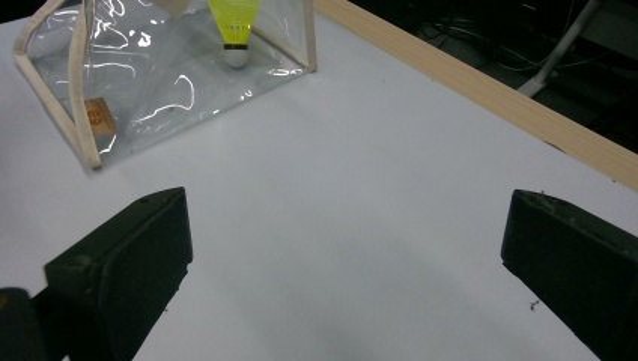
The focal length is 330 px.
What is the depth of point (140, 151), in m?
0.29
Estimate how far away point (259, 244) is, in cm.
24.4
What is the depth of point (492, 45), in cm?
162.0
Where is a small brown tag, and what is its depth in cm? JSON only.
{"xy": [98, 116], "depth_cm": 27.8}
